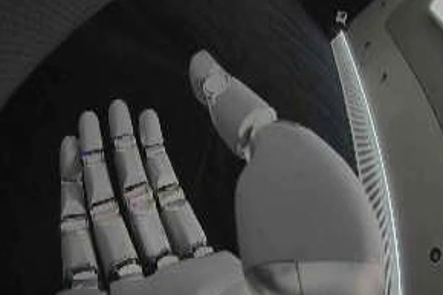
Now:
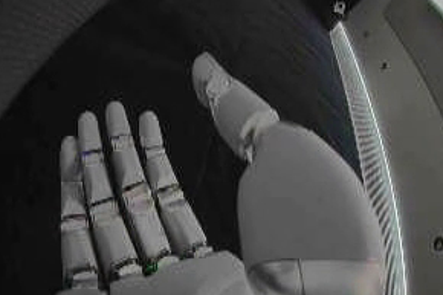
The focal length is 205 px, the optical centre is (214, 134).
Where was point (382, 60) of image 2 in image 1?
[383, 71]
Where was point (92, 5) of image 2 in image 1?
[99, 0]
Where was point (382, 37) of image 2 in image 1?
[383, 48]
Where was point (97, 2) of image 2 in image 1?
out of view
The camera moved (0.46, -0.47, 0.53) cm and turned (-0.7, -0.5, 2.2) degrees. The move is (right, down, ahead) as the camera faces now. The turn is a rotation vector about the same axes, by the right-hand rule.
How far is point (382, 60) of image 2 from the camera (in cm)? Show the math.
In image 1: (383, 71)
Lens distortion: too large to triangulate
Estimated depth ≈ 190.0 cm
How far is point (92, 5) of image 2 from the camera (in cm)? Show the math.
In image 1: (99, 0)
Lens distortion: too large to triangulate
Estimated depth ≈ 27.4 cm
